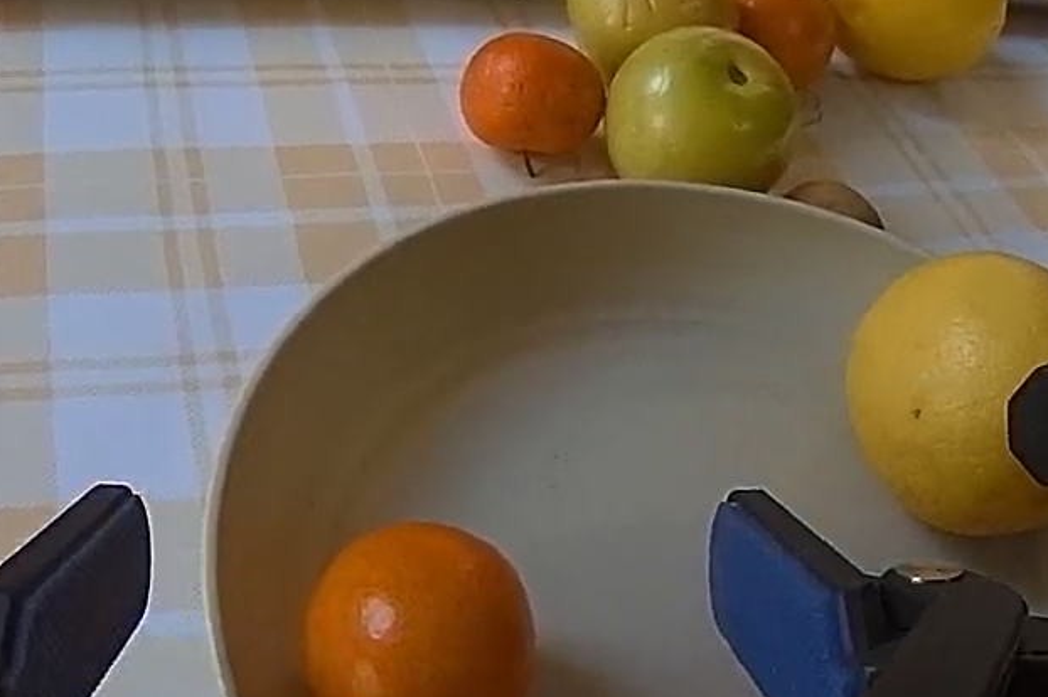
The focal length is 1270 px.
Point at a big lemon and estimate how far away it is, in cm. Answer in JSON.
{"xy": [956, 332], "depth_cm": 21.7}
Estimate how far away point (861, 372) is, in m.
0.231
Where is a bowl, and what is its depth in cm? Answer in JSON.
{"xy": [563, 369], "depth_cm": 25.7}
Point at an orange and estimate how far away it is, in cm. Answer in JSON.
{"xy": [413, 613], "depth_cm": 17.1}
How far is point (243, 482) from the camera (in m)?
0.198
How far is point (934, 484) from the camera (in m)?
0.214
